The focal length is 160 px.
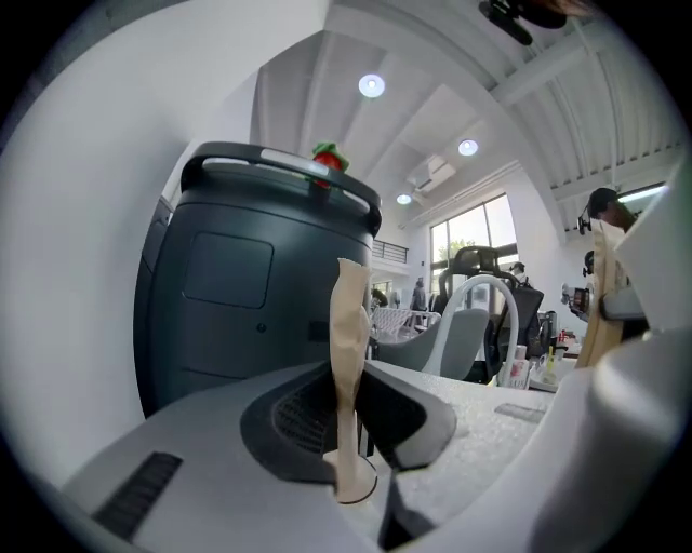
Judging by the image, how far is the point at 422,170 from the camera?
171.17 inches

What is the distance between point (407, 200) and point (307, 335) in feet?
21.970

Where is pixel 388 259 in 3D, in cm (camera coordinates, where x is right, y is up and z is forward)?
(181.8, 74.0, 665.9)

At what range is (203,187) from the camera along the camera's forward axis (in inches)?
9.72

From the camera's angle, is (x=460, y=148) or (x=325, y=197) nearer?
(x=325, y=197)

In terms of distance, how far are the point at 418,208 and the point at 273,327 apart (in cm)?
693.3

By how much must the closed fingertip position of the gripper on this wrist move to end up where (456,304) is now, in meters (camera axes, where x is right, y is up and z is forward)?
(0.160, 0.013, 0.106)

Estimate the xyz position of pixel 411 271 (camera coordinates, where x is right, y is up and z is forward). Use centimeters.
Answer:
(280.8, 24.5, 662.8)

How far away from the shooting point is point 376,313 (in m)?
3.612

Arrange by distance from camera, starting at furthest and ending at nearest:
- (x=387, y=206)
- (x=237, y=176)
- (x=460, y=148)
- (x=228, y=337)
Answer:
(x=387, y=206), (x=460, y=148), (x=237, y=176), (x=228, y=337)

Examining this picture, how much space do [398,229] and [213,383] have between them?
7.309 metres

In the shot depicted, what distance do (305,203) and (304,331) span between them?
0.863 ft

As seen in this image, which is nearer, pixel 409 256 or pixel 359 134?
pixel 359 134

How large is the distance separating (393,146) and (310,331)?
581.0 cm

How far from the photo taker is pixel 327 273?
33.2cm

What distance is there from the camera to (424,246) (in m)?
6.070

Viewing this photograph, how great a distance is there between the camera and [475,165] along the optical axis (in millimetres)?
3517

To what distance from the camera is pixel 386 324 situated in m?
3.293

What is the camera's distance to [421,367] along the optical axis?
473 mm

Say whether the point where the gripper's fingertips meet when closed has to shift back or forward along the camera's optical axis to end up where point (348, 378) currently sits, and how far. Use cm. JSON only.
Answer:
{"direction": "back", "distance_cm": 2.7}

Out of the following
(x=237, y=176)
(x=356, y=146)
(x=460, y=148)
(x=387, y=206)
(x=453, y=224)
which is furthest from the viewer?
(x=387, y=206)

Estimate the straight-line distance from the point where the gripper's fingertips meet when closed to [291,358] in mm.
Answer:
224

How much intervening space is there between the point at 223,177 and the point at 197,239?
0.469ft

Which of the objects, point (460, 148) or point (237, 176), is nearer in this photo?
point (237, 176)

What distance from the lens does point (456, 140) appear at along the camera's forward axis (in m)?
3.243

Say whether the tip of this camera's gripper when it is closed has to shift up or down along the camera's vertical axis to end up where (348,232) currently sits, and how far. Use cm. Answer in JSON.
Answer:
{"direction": "up", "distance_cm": 15.9}

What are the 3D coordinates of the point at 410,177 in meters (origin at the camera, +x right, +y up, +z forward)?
(2.243, 3.449, 4.891)
